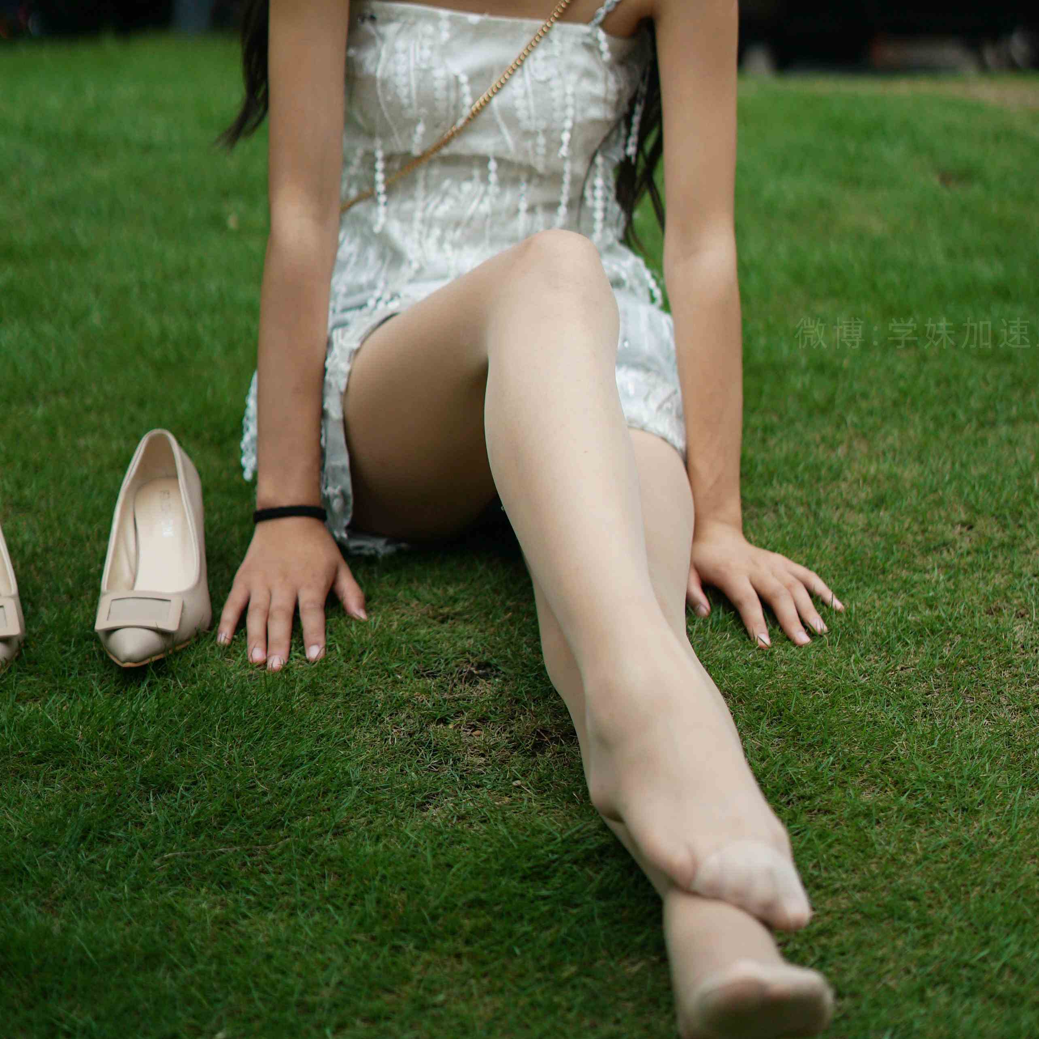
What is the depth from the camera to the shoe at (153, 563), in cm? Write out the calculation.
Edges: (164, 429), (128, 666)
Real size across the view ~ 18.1 cm
Size in the image = sqrt((164 - 128)**2 + (666 - 429)**2) = 240 px
Focal length ~ 2390 px
Distance = focal length * real size / size in the image = 2390 * 18.1 / 240 = 180.2 cm
